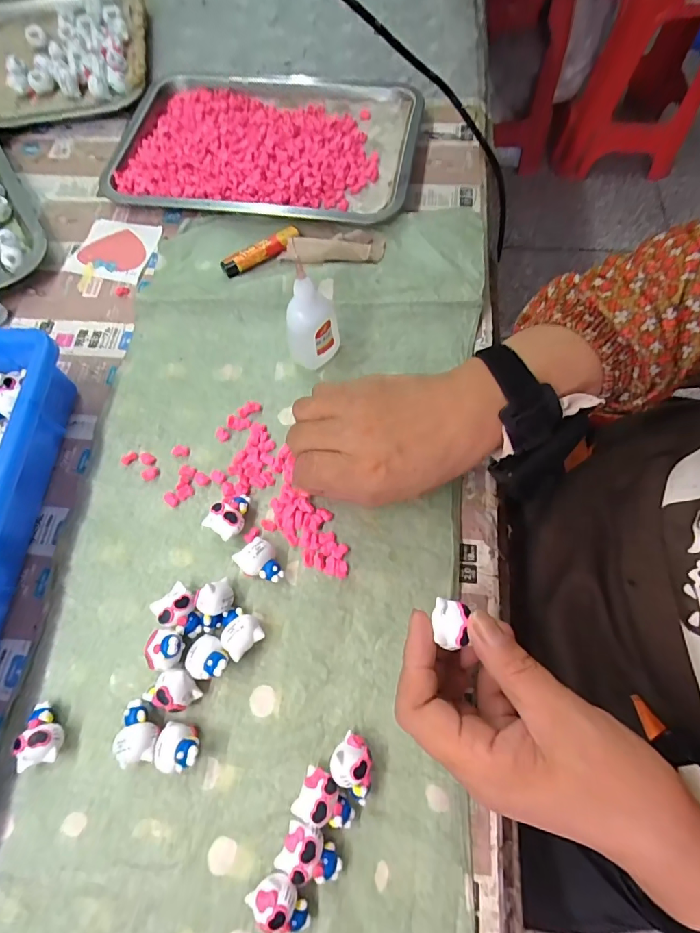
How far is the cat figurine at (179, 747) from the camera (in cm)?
27.0
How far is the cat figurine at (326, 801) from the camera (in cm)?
25.9
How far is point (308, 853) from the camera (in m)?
0.239
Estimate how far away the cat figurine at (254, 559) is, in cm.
31.0
